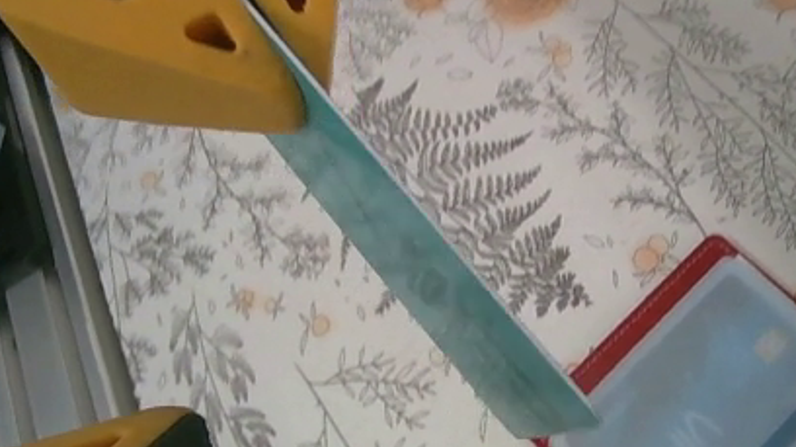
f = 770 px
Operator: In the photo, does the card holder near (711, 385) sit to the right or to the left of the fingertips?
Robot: right
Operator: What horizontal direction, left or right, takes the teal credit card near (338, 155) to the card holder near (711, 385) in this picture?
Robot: right
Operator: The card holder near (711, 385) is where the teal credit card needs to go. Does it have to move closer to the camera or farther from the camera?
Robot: farther
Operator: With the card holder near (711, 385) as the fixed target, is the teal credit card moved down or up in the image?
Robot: down
